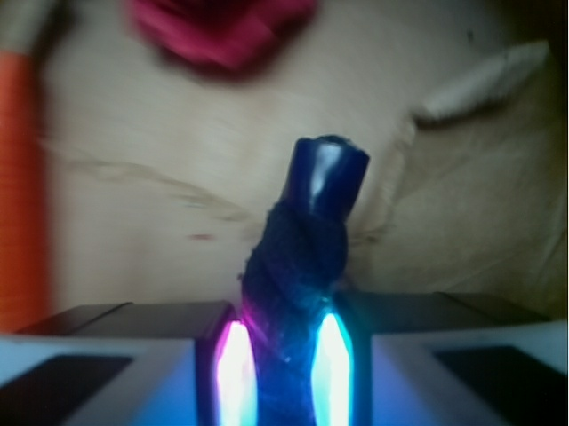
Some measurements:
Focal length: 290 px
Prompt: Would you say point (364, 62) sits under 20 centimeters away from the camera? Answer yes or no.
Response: Yes

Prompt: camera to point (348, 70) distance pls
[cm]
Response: 7.5

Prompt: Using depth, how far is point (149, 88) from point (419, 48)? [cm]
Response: 7.3

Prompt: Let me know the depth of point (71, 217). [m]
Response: 0.081

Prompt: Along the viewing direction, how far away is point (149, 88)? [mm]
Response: 78

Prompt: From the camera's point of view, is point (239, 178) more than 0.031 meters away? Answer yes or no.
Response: Yes

